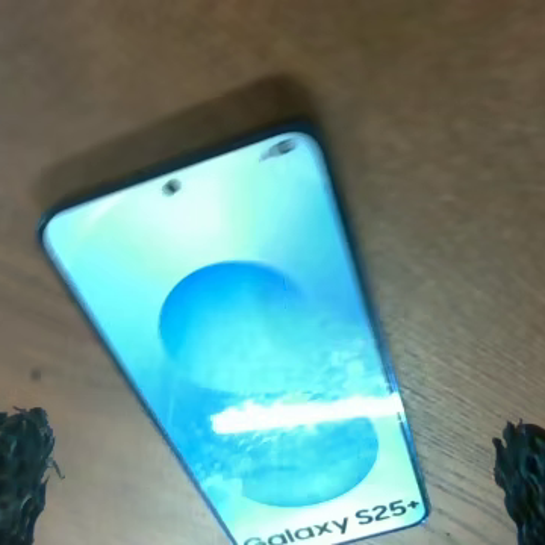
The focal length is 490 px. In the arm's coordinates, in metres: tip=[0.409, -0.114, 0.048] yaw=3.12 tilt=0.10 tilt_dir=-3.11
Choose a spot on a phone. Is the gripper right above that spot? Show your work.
Phone: at (200, 255)
Spot straight below the gripper: (265, 319)
Gap right in the image: about -0.017 m
Gap up in the image: about 0.020 m
Image right, in the arm's axes = (cos(yaw), sin(yaw)) = (cos(3.12), sin(3.12)) = (-1.000, 0.022)
Image up, in the arm's axes = (-sin(yaw), cos(yaw)) = (-0.022, -1.000)
Move = gap right * image right + gap up * image up = -0.017 * (-1.000, 0.022) + 0.020 * (-0.022, -1.000) = (0.017, -0.020) m
New position = tip + move = (0.409, -0.114) + (0.017, -0.020) = (0.426, -0.134) m
Length of the move = sqrt(0.017^2 + (-0.020)^2) = 0.026 m
Lined up (within 0.02 m)? 0.026 >= 0.02, so no
